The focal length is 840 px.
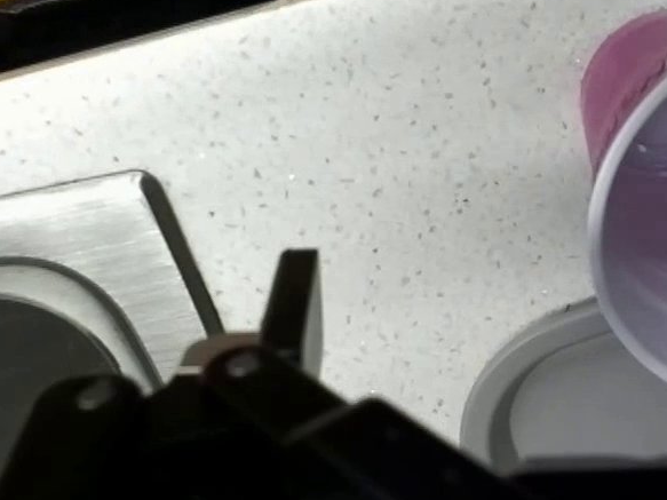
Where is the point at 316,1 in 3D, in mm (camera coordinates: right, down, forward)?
(-6, -85, 283)

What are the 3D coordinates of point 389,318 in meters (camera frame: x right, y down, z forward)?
(0.022, 0.026, 0.325)

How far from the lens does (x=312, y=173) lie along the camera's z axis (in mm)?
307

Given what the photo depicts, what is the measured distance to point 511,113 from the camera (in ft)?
0.95

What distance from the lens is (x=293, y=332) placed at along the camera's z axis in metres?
0.13

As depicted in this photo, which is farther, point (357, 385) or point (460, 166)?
point (357, 385)

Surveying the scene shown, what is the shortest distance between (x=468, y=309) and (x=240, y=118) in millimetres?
112

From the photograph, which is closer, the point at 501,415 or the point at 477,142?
the point at 477,142

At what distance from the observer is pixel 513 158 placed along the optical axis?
11.61 inches

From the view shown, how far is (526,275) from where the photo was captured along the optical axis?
1.023 ft

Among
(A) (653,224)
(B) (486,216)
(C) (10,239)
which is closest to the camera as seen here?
(A) (653,224)

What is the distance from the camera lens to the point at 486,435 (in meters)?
0.33

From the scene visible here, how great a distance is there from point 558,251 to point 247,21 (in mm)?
140

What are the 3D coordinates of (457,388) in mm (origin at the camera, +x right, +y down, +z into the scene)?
(49, 55, 334)

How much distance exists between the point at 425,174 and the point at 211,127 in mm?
79

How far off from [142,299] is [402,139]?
0.392 feet

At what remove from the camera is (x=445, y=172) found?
30.0cm

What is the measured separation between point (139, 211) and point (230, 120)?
0.05 m

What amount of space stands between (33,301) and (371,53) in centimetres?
17.1

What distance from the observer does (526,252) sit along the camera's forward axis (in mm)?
308

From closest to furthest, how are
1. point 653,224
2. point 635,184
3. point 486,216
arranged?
point 653,224 → point 635,184 → point 486,216

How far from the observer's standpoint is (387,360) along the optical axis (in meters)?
0.33

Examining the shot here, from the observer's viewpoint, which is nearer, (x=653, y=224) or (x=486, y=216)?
(x=653, y=224)
